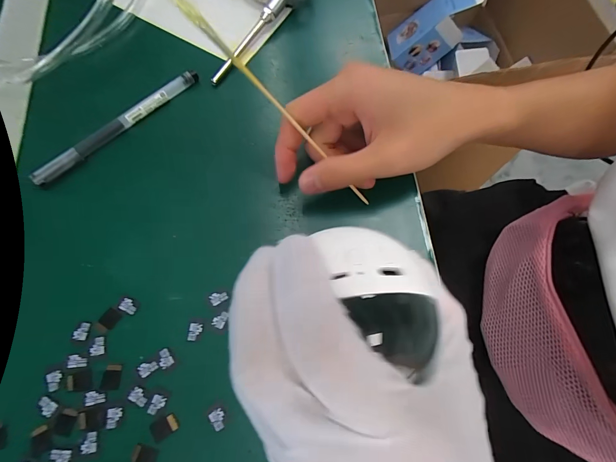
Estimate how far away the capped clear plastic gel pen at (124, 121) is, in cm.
25.6
